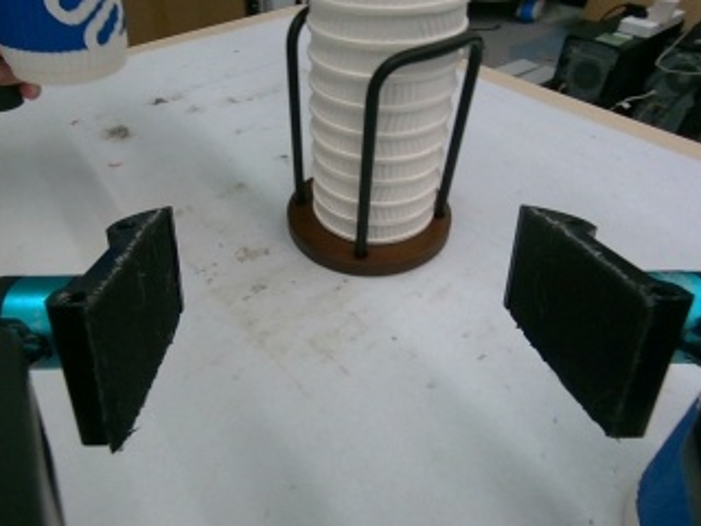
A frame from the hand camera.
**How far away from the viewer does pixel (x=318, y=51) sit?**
23cm.

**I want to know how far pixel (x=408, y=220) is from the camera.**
28cm.

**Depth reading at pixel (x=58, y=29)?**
21cm.

